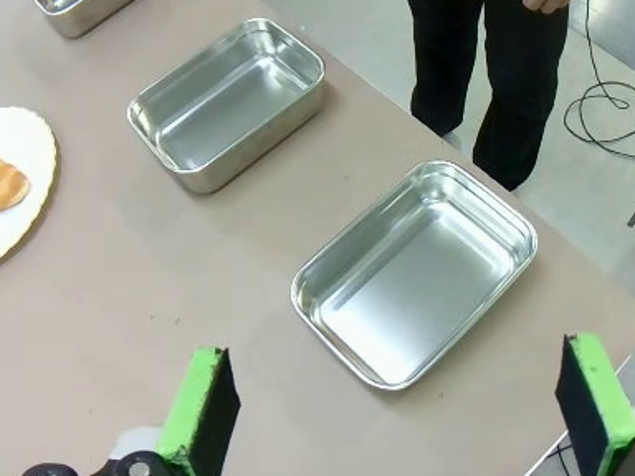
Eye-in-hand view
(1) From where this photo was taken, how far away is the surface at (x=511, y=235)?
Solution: 486 millimeters, roughly.
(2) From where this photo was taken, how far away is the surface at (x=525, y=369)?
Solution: 465 millimeters, roughly.
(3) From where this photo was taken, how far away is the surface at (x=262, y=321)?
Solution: 514 millimeters, roughly.
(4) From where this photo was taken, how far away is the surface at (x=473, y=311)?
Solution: 494 millimeters, roughly.
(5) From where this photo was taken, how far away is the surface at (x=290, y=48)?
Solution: 603 millimeters, roughly.
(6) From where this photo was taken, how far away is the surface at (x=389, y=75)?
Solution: 1766 millimeters, roughly.
